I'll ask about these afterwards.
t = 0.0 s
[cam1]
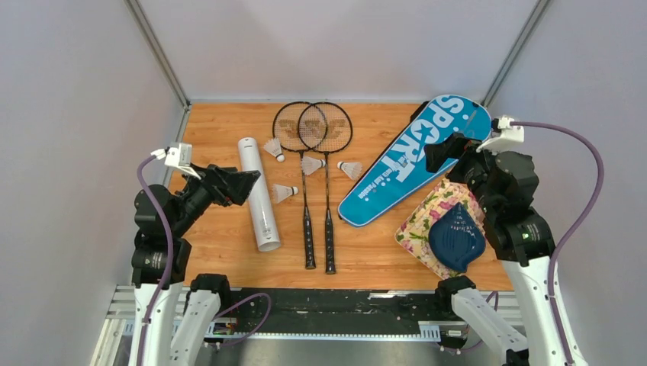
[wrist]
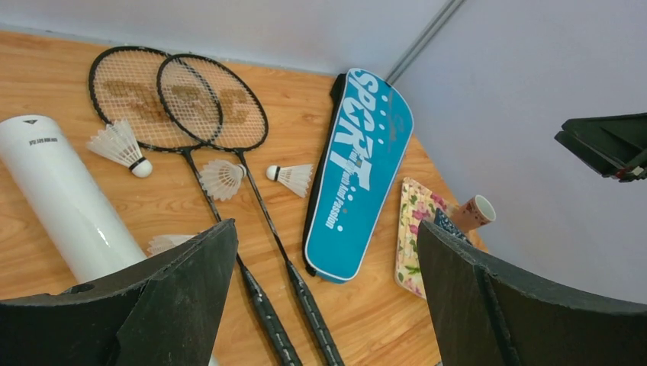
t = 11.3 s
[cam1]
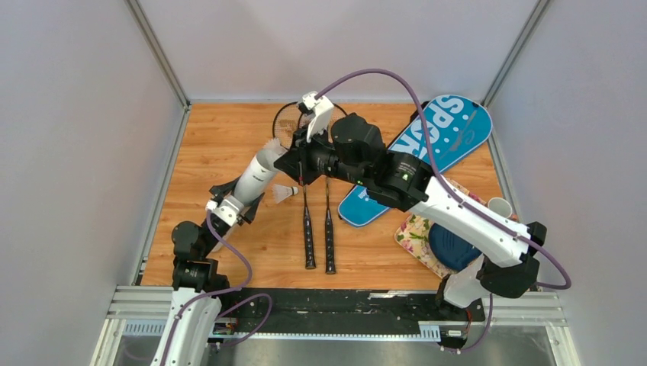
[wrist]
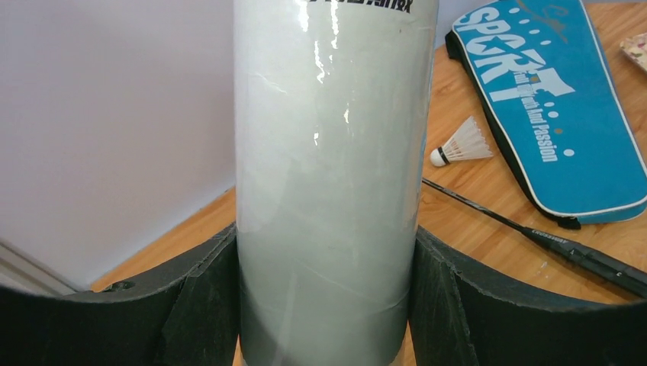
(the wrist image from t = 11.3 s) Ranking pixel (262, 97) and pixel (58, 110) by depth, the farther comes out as pixel (58, 110).
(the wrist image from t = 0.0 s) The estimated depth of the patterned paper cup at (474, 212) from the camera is seventy-five centimetres.
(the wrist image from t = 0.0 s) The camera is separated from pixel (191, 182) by fifty-one centimetres.
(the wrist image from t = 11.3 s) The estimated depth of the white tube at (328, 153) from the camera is eight centimetres.
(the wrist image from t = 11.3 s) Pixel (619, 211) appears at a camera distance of thirty-two centimetres.
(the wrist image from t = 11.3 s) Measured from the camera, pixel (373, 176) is nine centimetres away.
